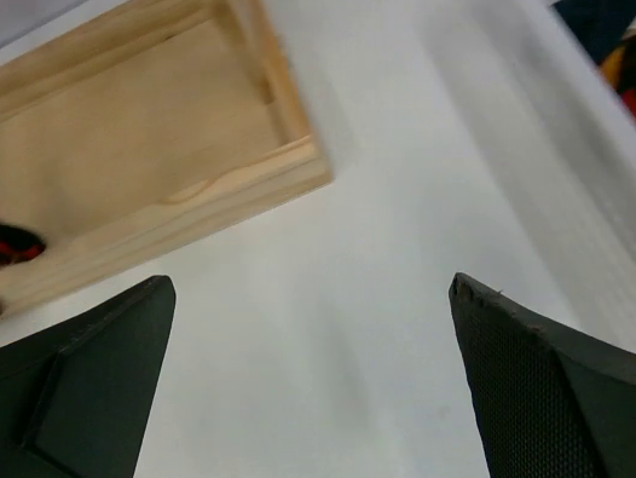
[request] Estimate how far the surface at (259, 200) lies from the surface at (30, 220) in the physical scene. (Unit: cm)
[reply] 23.6 centimetres
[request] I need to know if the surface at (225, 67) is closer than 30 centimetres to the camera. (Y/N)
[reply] N
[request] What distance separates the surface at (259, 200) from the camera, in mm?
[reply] 365 millimetres
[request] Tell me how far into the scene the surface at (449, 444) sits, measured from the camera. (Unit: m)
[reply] 0.300 metres
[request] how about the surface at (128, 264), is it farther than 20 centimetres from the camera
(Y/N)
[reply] Y
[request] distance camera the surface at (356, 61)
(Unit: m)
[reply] 0.409 metres
